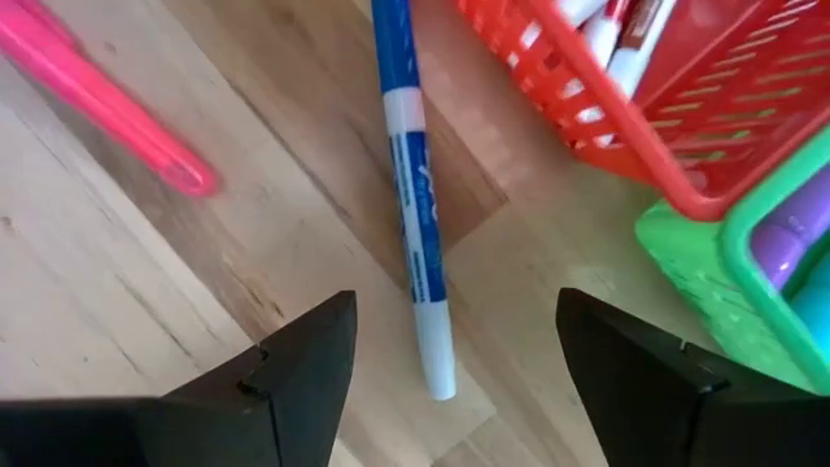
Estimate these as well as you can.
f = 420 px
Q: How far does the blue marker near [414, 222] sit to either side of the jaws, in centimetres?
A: left 1.3 centimetres
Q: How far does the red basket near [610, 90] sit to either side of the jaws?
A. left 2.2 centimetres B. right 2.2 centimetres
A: B. right 2.2 centimetres
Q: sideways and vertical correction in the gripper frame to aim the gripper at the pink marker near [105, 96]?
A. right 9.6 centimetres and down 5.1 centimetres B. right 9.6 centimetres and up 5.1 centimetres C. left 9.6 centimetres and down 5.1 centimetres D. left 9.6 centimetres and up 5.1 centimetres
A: D. left 9.6 centimetres and up 5.1 centimetres
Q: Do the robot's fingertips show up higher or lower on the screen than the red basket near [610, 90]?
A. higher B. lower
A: B. lower
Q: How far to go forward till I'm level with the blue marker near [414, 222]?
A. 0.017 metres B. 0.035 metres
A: A. 0.017 metres
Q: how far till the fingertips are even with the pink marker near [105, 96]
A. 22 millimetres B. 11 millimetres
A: A. 22 millimetres
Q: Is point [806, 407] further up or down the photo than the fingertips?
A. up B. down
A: B. down
